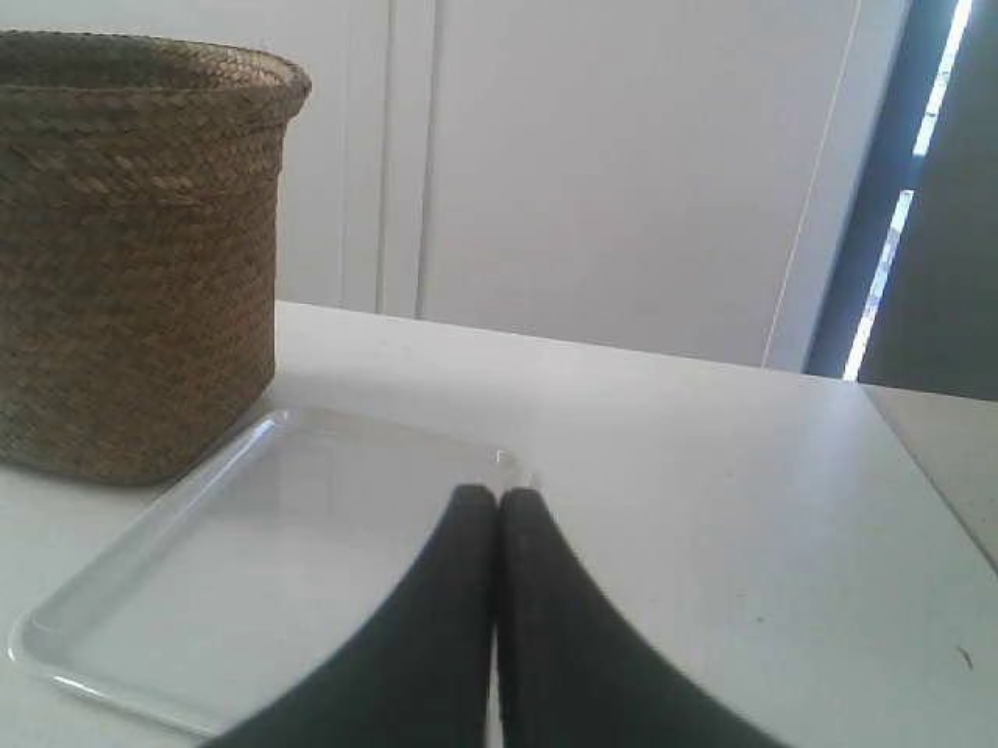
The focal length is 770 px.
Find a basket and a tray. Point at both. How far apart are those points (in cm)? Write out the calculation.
Basket: at (134, 248), depth: about 38.8 cm
Tray: at (236, 578), depth: about 39.7 cm
Offset in the image plane: about 17.5 cm
Depth offset = 39.7 - 38.8 = 0.9 cm
Total distance = sqrt(offset in the image plane^2 + depth offset^2) = sqrt(17.5^2 + 0.9^2) = 17.5 cm
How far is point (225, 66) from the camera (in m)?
0.534
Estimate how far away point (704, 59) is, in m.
0.772
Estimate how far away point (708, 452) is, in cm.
55.5
